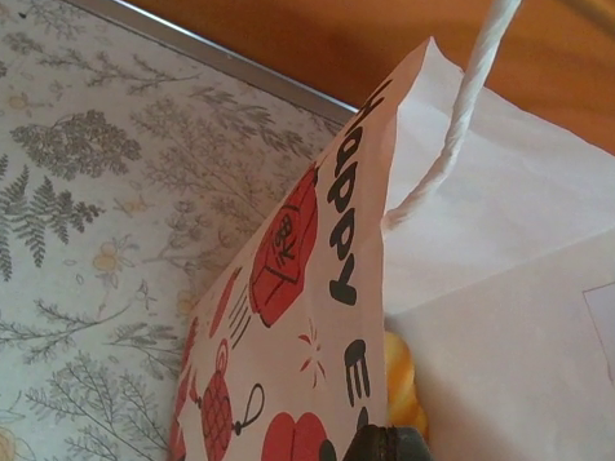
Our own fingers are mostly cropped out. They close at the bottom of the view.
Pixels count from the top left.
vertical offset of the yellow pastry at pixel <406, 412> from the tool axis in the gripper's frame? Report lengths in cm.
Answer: down by 12.1 centimetres
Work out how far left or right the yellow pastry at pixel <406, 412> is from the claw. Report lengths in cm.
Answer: right by 1.3 centimetres
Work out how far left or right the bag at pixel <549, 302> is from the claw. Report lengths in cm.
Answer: right by 7.6 centimetres
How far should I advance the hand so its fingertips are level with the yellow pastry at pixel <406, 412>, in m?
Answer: about 0.147 metres
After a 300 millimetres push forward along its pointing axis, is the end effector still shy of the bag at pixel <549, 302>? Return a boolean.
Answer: false
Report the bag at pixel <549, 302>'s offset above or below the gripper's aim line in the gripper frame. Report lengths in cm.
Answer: down by 4.1 centimetres
